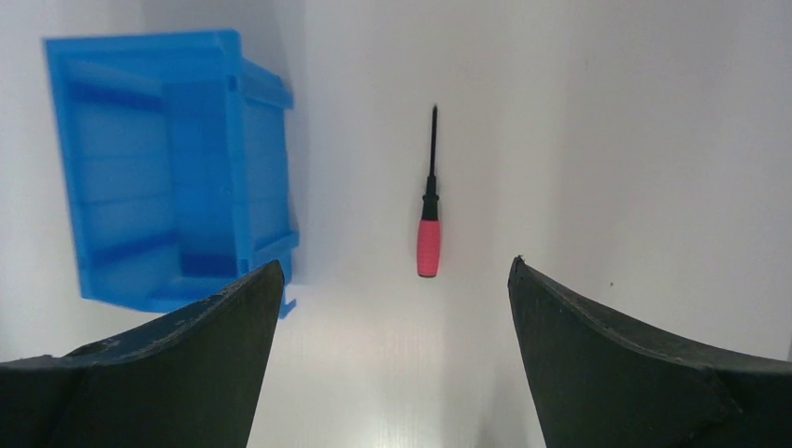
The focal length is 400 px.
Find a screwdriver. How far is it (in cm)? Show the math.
Position in the image: (427, 257)
Endpoints: (426, 276), (437, 109)
Apparent size = sqrt((437 - 426)^2 + (276 - 109)^2) = 167 px
Real size ≈ 15.9 cm
Distance = focal length * real size / apparent size = 400 * 15.9 / 167 = 38.1 cm
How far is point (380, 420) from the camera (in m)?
0.441
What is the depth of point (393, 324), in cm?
42.0
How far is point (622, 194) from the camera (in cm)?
37.2
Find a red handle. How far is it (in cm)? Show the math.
Position in the image: (430, 226)
Endpoints: (427, 277), (430, 221)
Apparent size = sqrt((430 - 427)^2 + (277 - 221)^2) = 56 px
Real size ≈ 5.3 cm
Distance = focal length * real size / apparent size = 400 * 5.3 / 56 = 37.9 cm
